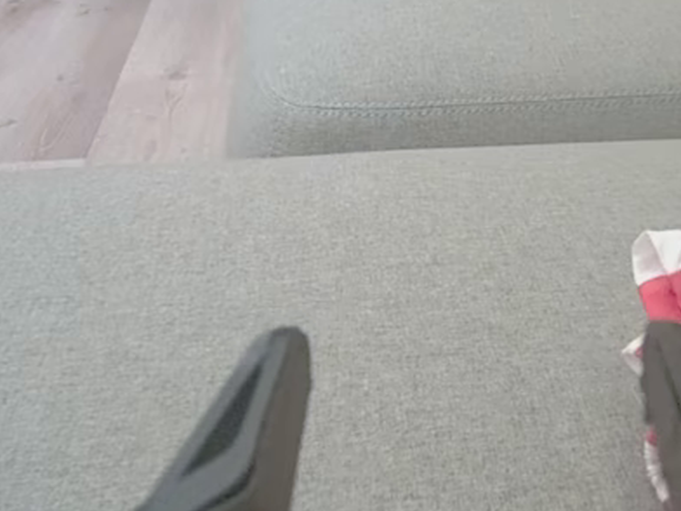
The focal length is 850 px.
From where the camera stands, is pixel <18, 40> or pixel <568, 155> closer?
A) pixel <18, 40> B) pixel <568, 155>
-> B
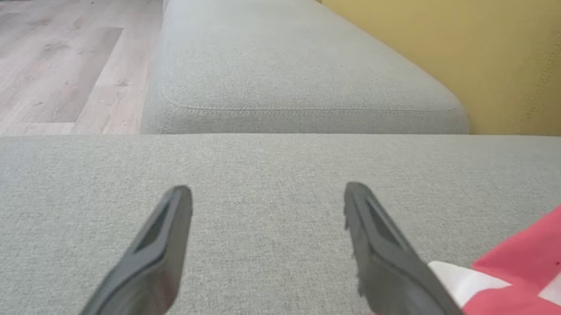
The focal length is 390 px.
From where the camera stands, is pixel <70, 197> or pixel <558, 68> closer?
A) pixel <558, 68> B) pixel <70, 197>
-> B
